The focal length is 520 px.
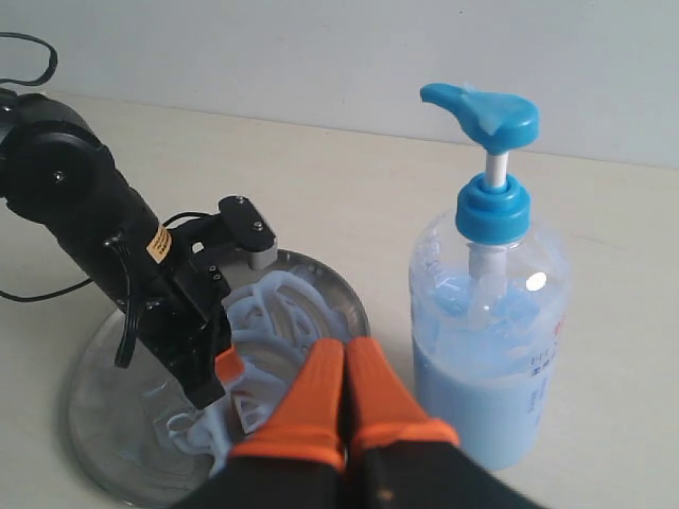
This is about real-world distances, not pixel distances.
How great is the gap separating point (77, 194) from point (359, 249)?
0.300 metres

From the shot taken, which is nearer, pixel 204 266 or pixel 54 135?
pixel 54 135

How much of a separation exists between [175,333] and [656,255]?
430 mm

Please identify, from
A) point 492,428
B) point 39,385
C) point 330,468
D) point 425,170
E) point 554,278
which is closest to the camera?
point 330,468

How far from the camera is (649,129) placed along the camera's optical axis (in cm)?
56.0

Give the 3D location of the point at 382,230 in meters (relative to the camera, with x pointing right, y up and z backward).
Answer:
(0.048, 0.003, -0.563)

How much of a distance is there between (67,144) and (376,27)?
41.6 centimetres

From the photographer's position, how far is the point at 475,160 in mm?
635

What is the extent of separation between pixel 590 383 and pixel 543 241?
7.69 inches

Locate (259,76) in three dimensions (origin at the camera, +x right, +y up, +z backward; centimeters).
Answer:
(-10.8, 21.7, -72.3)

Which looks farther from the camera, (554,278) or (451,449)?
(554,278)

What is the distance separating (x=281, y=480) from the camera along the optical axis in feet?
0.218

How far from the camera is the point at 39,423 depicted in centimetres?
43.6

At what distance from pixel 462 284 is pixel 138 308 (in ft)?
0.669

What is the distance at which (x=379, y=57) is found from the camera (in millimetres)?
631

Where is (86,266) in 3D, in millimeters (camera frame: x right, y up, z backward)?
(-157, -21, -330)

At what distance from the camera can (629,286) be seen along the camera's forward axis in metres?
0.468

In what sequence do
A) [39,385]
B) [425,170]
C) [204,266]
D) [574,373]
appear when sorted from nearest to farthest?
1. [204,266]
2. [574,373]
3. [39,385]
4. [425,170]

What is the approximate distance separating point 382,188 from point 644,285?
0.932ft

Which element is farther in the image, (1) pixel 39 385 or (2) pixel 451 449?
(1) pixel 39 385

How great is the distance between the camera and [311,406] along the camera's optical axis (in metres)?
0.087

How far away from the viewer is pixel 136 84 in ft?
2.737

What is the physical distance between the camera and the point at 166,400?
16.80 inches
